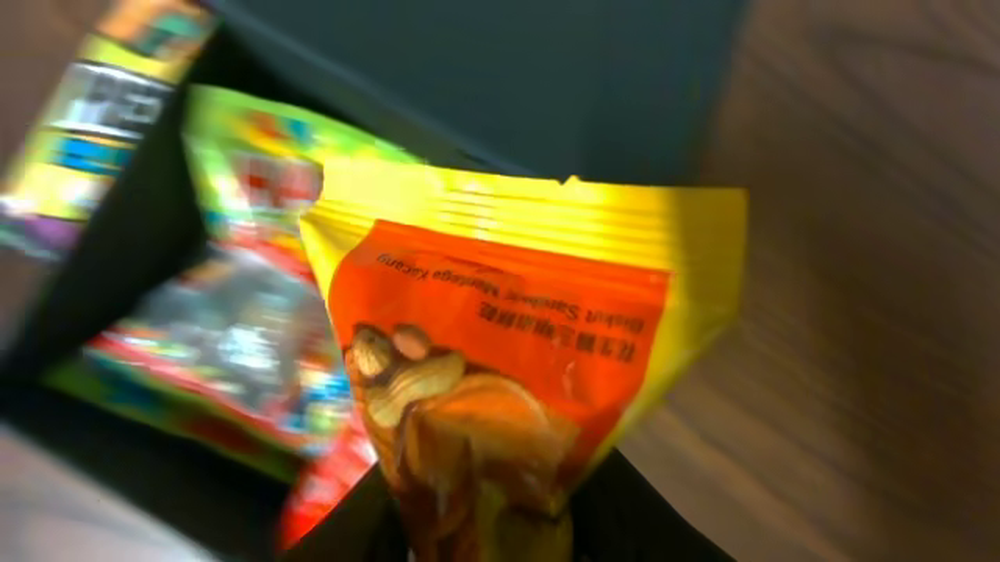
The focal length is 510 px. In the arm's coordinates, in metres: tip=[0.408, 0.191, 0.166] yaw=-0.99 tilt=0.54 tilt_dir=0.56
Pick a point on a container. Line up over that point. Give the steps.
Container: pixel (141, 234)
Spot straight below the gripper: (493, 381)
Error right in the picture ≈ -0.160 m
Error up in the picture ≈ 0.068 m
Picture right, in the arm's axes = (cos(yaw), sin(yaw)) = (cos(-0.99), sin(-0.99)) = (0.549, -0.836)
Picture up, in the arm's axes = (-sin(yaw), cos(yaw)) = (0.836, 0.549)
Move = error right × picture right + error up × picture up = -0.160 × (0.549, -0.836) + 0.068 × (0.836, 0.549) = (-0.031, 0.171) m
New position = tip + move = (0.408, 0.191) + (-0.031, 0.171) = (0.377, 0.362) m
Distance to move = √((-0.031)² + 0.171²) = 0.174 m
Lined up already (within 0.02 m)? 0.174 ≥ 0.02, so no
